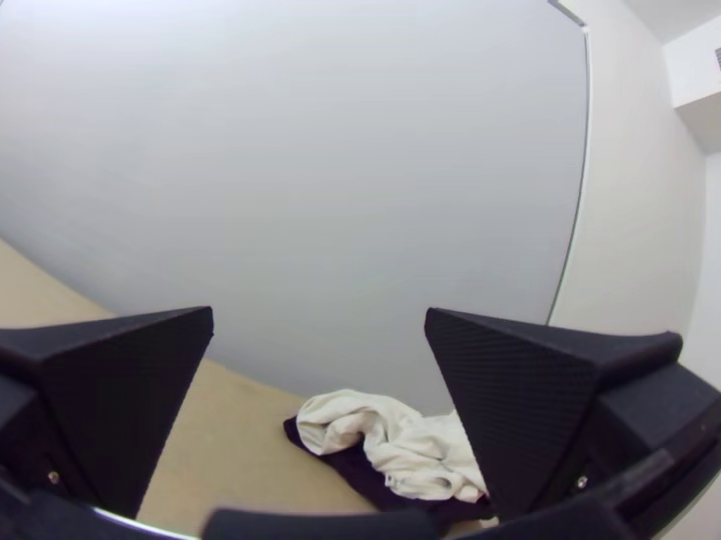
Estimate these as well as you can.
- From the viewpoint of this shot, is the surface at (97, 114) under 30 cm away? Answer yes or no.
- No.
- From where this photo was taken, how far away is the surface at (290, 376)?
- 62.2 cm.
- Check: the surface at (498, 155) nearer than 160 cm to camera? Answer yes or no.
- Yes.
